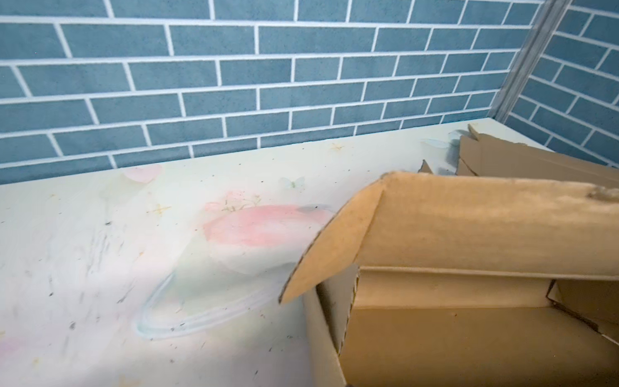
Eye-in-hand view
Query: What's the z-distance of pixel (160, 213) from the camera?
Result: 0.369 m
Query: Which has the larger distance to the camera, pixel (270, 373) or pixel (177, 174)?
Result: pixel (177, 174)
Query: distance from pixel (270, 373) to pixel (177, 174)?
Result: 0.326 m
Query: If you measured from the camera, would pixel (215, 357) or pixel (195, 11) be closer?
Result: pixel (215, 357)
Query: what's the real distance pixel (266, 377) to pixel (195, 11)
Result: 0.442 m
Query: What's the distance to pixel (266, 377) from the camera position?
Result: 0.223 m
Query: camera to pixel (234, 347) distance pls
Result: 0.240 m
